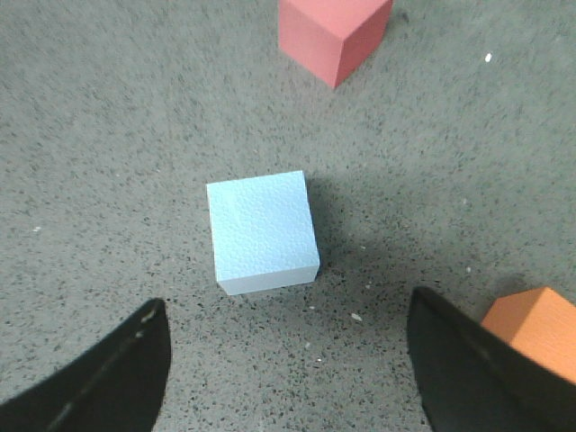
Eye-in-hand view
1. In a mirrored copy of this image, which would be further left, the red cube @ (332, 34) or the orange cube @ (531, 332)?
the orange cube
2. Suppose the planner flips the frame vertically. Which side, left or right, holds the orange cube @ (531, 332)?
right
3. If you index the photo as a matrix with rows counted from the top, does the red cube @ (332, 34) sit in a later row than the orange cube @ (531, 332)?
no
